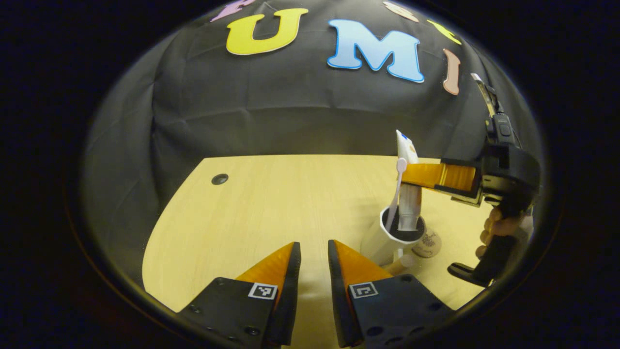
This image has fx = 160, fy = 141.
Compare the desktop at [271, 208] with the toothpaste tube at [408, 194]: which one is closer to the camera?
Looks like the toothpaste tube.
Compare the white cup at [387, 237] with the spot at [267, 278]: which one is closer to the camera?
Looks like the spot at [267, 278].
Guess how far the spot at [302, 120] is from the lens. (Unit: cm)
Around 48.7 centimetres.
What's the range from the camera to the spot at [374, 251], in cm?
18.9 centimetres or so.
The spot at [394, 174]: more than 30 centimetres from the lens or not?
Yes
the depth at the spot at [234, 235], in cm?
It's about 24.3 centimetres away.
